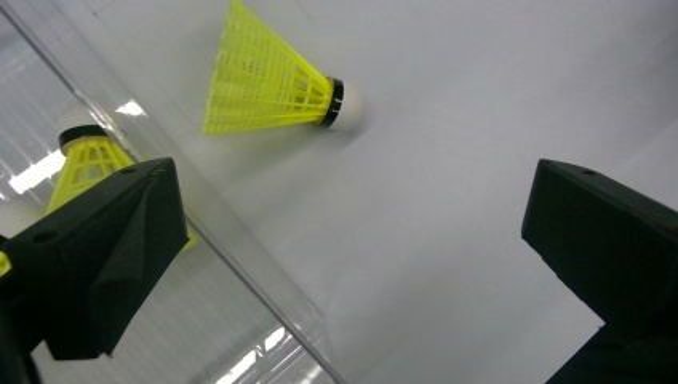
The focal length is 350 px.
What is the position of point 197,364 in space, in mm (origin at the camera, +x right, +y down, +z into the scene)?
(-79, 97, 193)

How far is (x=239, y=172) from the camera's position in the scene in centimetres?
19.2

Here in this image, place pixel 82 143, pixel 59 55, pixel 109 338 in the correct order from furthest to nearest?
pixel 59 55
pixel 82 143
pixel 109 338

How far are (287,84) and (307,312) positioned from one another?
0.13 meters

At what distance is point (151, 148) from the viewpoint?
184mm

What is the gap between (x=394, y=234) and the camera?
20.8cm

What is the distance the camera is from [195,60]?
7.31 inches

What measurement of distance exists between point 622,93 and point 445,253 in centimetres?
16.2

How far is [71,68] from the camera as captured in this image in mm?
177

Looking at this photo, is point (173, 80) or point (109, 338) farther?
point (173, 80)

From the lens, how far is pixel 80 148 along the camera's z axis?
0.15 metres

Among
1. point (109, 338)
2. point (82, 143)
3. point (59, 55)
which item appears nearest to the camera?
point (109, 338)

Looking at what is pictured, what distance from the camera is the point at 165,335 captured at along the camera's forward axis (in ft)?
0.62

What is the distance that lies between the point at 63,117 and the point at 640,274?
208 mm

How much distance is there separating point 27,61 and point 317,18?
0.15m

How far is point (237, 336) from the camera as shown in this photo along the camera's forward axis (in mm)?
196

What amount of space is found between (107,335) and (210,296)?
0.14 metres

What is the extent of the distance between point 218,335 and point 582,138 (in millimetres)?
258

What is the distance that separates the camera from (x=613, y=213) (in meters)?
0.07

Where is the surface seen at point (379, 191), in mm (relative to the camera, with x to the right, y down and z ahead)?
(25, 0, 205)

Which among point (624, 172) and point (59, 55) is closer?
point (59, 55)

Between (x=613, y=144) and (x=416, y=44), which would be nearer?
(x=416, y=44)

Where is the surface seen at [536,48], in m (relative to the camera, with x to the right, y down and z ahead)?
(0.126, -0.091, 0.218)
